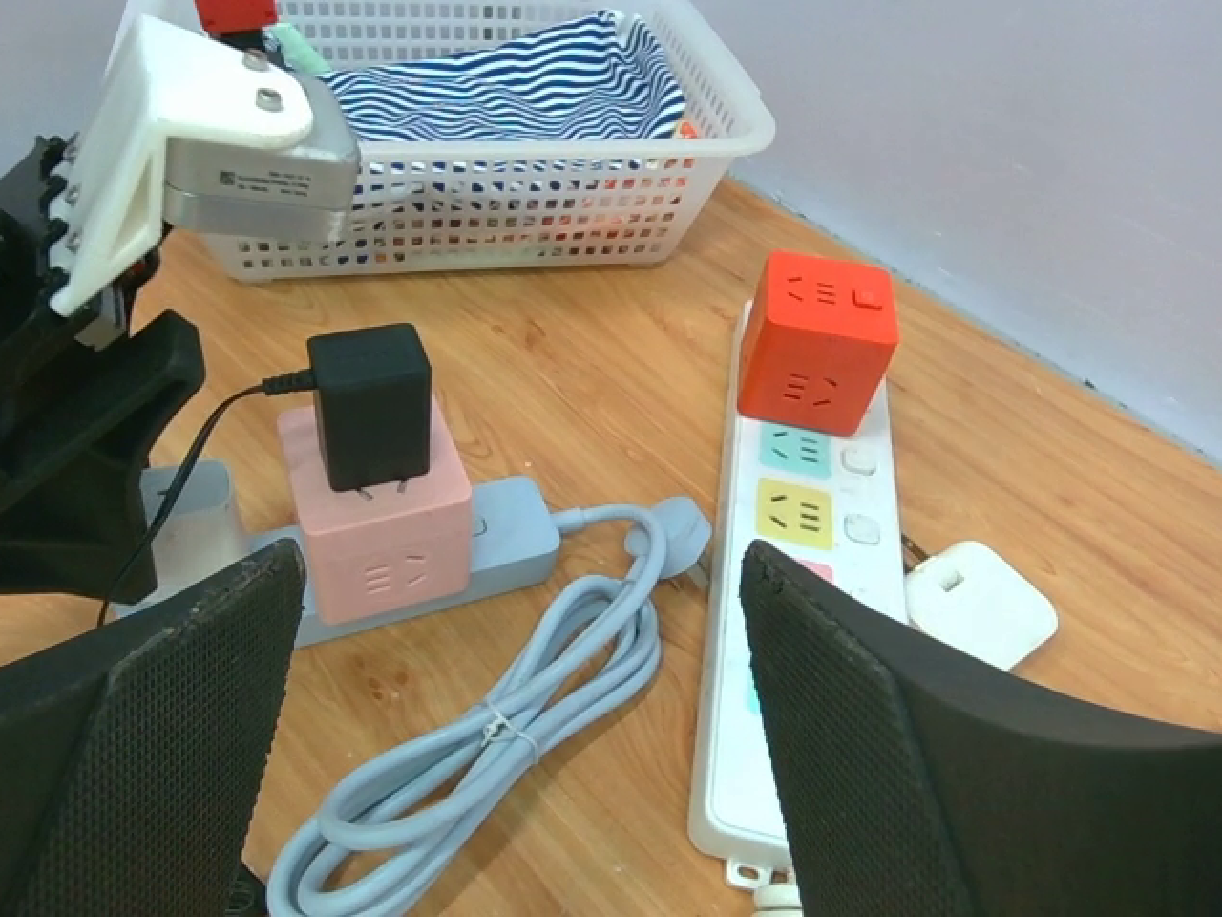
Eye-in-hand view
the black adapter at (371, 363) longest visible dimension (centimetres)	5
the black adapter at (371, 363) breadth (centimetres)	4
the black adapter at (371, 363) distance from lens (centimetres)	25
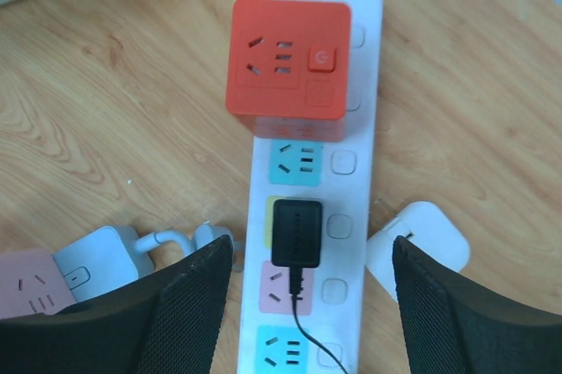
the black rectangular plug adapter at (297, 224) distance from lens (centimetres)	18
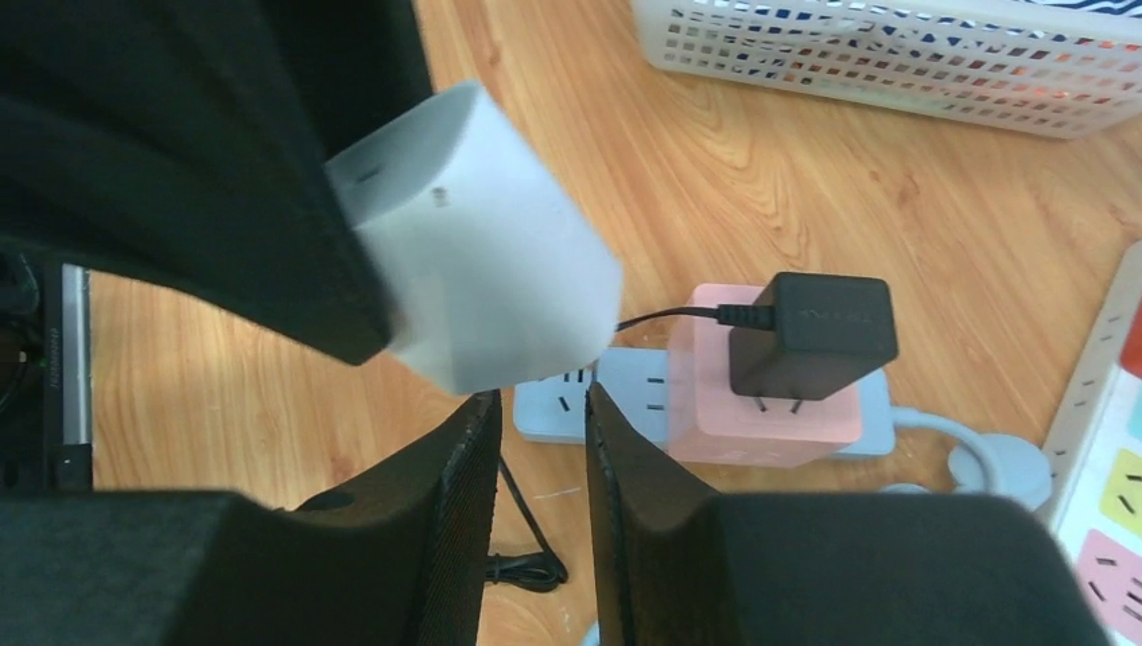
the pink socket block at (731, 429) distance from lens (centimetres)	20
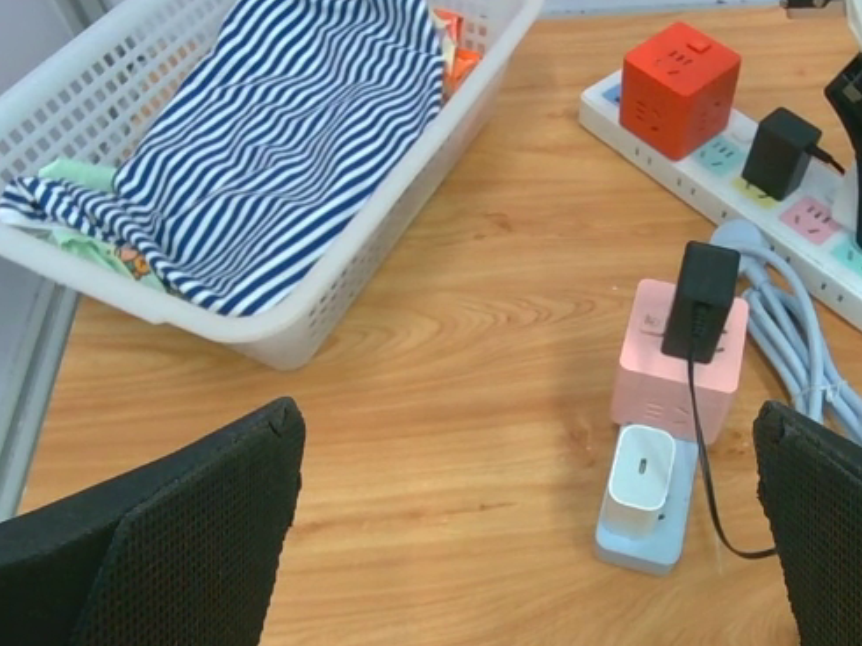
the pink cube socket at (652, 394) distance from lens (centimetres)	39
